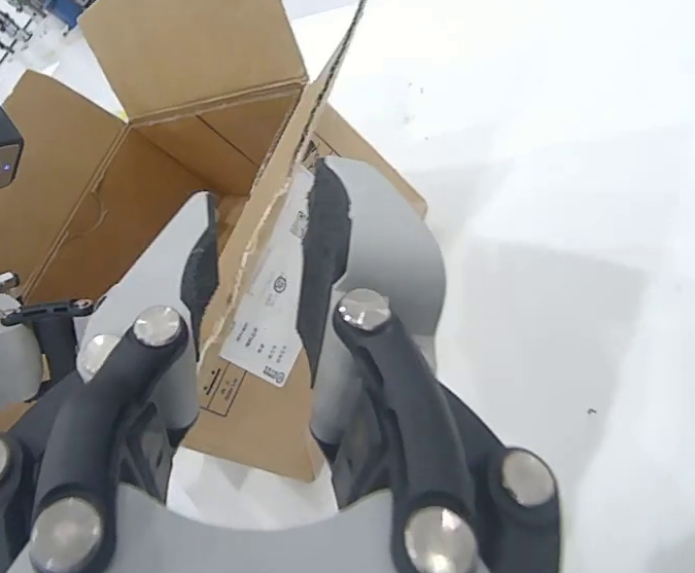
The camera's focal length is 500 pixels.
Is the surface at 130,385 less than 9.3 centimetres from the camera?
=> yes
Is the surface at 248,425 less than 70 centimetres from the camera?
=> yes
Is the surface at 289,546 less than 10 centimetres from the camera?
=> yes
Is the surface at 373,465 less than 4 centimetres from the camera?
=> no
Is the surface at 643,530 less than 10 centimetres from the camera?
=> no
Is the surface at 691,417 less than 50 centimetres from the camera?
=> yes
